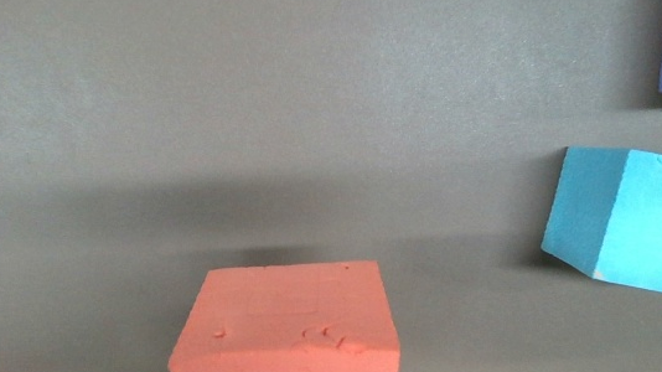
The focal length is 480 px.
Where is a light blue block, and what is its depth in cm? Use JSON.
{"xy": [634, 217], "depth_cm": 20.5}
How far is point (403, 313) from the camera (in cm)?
27.8
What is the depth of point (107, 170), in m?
0.27
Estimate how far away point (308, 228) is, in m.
0.27
